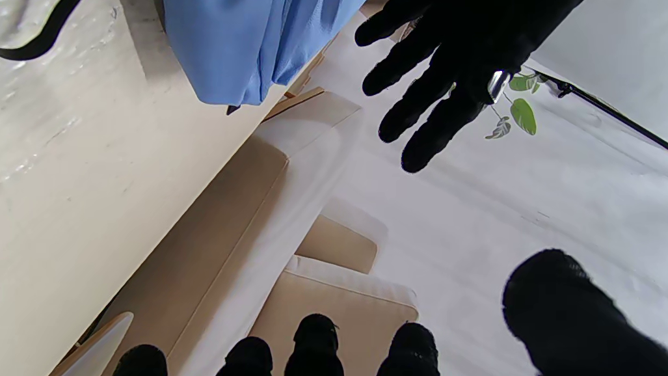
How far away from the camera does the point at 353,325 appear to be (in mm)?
512

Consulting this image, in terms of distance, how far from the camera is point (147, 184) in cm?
30.9

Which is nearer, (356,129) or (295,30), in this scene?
(295,30)

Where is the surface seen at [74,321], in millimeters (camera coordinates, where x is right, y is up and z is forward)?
(-249, -128, 320)

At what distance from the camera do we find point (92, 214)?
254 millimetres

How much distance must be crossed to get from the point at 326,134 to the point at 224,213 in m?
0.262

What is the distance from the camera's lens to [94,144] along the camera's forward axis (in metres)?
0.217

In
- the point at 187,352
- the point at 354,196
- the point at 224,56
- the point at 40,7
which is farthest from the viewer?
the point at 354,196

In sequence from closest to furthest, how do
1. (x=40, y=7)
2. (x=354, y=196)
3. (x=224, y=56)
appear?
(x=40, y=7), (x=224, y=56), (x=354, y=196)

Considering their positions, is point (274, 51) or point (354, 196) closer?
point (274, 51)

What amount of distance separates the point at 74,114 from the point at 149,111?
0.224ft

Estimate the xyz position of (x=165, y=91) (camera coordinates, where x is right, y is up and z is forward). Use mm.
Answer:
(-125, 72, 261)

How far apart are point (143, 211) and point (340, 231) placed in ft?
1.089

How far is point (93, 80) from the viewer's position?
0.188 meters

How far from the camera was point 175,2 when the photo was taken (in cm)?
17.6

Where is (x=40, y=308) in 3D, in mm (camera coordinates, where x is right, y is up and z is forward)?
(-225, -92, 254)

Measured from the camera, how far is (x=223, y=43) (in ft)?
0.641

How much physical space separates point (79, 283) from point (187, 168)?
0.149 metres

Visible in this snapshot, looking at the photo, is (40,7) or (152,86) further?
(152,86)

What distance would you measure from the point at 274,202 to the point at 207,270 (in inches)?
5.59

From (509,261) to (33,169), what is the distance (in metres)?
0.720

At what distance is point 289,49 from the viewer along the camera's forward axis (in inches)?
9.48

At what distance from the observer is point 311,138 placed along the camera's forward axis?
662 millimetres
